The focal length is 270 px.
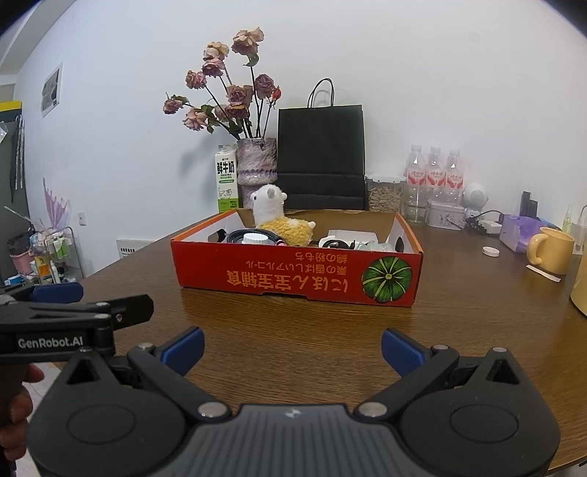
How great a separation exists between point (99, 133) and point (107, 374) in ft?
5.21

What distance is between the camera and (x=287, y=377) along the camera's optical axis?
0.22 m

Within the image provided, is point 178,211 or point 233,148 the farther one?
point 178,211

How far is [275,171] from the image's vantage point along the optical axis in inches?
32.24

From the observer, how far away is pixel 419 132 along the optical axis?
27.87 inches

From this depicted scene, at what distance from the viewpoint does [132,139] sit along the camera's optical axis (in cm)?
102.0

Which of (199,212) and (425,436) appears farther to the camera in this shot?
(199,212)

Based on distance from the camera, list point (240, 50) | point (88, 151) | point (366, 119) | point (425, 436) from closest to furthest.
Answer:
point (425, 436), point (240, 50), point (366, 119), point (88, 151)

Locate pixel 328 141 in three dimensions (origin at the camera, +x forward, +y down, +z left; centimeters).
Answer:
(70.8, -34.6, -9.7)

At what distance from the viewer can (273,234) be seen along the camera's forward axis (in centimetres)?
44.3

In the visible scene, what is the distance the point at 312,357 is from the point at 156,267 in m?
0.36

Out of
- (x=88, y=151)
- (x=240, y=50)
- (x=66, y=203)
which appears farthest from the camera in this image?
(x=66, y=203)

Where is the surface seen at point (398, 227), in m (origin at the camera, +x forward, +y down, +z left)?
(0.446, -0.064, -0.180)

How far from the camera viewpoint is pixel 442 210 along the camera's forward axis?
66.0cm

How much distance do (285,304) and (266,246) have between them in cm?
7.5

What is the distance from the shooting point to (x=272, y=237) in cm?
44.0

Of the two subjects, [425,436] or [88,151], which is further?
[88,151]

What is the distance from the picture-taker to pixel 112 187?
3.808 ft

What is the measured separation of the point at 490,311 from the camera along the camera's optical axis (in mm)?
288

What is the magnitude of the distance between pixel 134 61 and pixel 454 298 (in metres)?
1.51

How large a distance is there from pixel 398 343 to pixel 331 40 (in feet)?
3.10

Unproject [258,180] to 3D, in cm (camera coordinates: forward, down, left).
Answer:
(80.4, -25.7, 11.0)

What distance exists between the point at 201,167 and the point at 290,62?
51.7 centimetres
